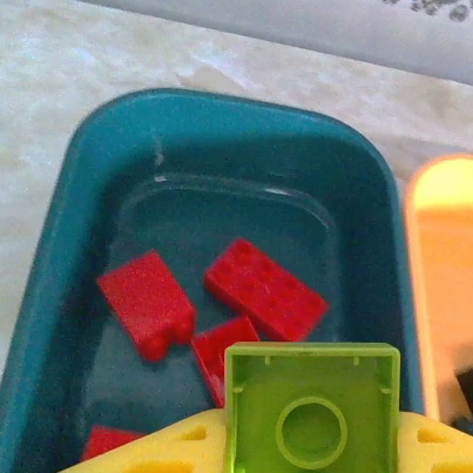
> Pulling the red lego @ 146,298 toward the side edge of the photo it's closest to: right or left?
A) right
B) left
B
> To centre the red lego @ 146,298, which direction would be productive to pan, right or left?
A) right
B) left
B
